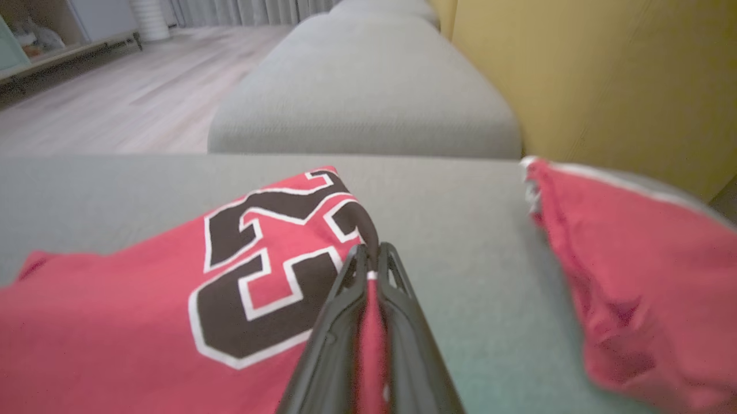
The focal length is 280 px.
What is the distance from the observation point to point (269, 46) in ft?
7.508

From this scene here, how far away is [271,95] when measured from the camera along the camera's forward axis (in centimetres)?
48.7

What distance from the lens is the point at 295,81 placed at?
516mm

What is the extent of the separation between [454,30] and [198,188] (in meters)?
1.314

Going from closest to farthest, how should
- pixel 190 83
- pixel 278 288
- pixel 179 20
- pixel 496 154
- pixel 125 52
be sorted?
1. pixel 278 288
2. pixel 496 154
3. pixel 190 83
4. pixel 125 52
5. pixel 179 20

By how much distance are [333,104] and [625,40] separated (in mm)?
393

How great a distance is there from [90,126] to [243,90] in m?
1.292

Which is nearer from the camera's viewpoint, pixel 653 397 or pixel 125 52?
pixel 653 397

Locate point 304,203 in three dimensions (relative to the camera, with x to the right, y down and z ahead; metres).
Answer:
(-0.028, -0.011, 0.125)

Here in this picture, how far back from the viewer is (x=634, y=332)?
11.9cm

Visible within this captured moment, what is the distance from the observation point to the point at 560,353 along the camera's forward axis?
0.145m

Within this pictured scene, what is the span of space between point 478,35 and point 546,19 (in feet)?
1.412

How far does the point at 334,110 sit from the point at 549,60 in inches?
14.12

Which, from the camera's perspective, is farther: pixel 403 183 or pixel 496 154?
pixel 496 154

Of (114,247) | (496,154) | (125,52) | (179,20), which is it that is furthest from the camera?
(179,20)

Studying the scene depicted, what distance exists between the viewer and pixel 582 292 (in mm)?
144

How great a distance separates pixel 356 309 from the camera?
2.99 inches

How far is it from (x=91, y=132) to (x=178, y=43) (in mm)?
1798

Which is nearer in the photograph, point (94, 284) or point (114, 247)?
point (94, 284)

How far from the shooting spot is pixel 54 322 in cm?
10.5

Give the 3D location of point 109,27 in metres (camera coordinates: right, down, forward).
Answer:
(-1.927, -1.509, 1.984)

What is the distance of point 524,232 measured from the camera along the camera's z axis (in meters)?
0.211

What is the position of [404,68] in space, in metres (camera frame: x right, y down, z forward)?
(0.071, -0.325, 0.565)
